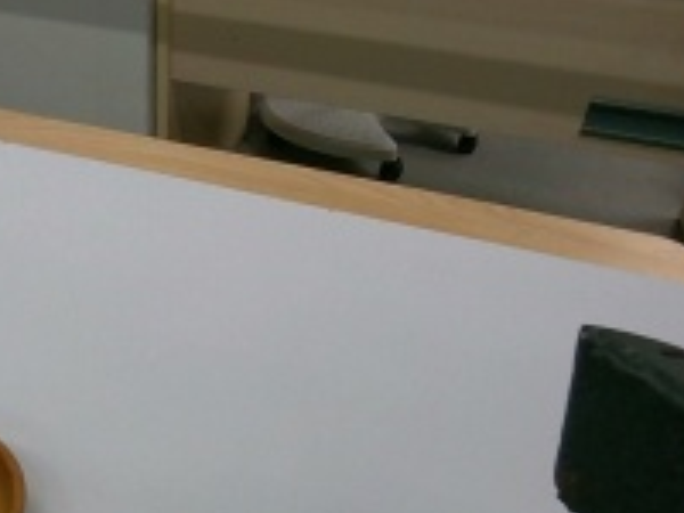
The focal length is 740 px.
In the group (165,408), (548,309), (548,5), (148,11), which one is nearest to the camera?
(165,408)

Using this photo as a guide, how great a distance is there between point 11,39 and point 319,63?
634mm

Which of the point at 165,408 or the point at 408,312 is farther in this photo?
the point at 408,312

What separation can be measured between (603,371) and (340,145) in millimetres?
1813

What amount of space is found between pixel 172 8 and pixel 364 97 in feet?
1.311

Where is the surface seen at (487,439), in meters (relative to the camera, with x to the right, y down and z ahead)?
(0.048, 0.062, 0.261)

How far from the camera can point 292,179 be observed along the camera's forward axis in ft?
1.553

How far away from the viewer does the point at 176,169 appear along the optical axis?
46.5 cm

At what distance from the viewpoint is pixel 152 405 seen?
0.247 meters

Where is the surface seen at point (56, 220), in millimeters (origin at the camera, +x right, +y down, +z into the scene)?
(-140, -18, 350)

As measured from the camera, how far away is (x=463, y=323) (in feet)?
1.052

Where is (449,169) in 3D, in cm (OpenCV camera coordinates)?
(26.3, -21.9, 200.8)

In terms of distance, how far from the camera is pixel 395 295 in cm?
33.3

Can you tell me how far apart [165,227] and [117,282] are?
0.055 meters

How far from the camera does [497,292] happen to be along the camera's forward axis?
34.7 centimetres

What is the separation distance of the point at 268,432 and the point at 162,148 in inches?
11.61

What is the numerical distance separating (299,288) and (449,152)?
1.826 m

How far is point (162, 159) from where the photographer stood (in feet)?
1.561

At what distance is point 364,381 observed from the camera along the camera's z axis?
0.277 meters

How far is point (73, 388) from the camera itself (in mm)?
247

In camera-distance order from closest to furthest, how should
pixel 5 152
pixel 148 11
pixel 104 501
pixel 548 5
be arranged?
1. pixel 104 501
2. pixel 5 152
3. pixel 548 5
4. pixel 148 11

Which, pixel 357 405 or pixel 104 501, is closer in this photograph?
pixel 104 501

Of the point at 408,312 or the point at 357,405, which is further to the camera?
the point at 408,312
